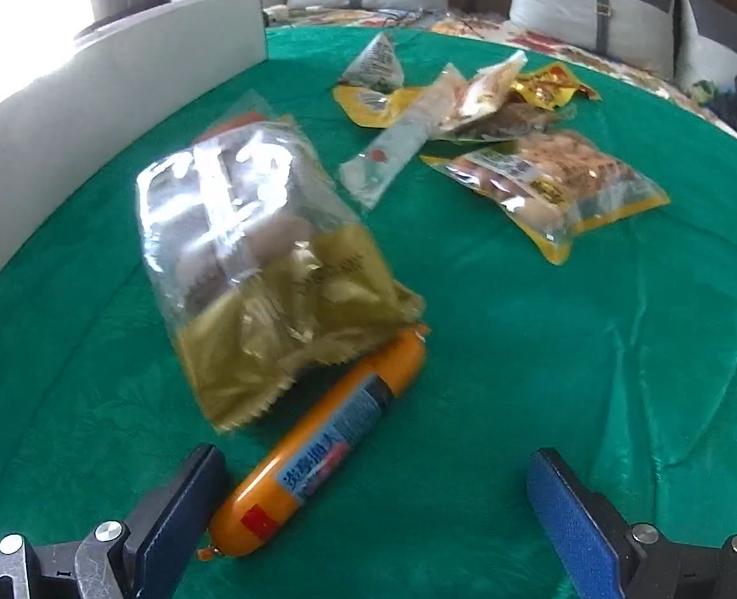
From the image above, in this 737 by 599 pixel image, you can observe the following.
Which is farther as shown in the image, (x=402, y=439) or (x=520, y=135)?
(x=520, y=135)

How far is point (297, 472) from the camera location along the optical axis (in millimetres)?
95

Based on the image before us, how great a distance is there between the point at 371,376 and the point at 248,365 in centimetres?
3.5

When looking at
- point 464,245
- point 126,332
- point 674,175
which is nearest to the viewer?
point 126,332

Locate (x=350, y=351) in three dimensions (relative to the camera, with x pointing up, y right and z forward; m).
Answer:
(-0.015, -0.005, 0.114)

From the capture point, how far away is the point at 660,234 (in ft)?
0.597

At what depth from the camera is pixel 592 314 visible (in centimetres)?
14.4

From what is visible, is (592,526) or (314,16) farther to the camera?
(314,16)

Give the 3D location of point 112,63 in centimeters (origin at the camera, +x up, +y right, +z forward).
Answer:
(18.0, -18.6, 20.4)

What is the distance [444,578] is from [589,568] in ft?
0.139

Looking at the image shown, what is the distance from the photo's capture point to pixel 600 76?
406 mm

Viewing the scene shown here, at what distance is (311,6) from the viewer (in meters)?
1.084

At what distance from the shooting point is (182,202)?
12.4 centimetres

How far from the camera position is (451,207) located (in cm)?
18.7

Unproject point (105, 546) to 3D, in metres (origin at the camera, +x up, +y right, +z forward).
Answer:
(-0.047, -0.053, 0.054)

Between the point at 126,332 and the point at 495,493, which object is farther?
the point at 126,332

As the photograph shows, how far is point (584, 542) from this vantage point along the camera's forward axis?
6.5 centimetres

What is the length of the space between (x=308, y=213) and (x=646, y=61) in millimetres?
1372

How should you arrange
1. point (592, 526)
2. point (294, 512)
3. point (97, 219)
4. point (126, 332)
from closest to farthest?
point (592, 526) → point (294, 512) → point (126, 332) → point (97, 219)

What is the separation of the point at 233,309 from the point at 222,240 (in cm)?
2.2

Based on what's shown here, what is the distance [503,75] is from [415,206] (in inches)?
5.22

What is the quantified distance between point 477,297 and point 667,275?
11.3 cm

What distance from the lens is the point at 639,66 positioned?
85.8 centimetres
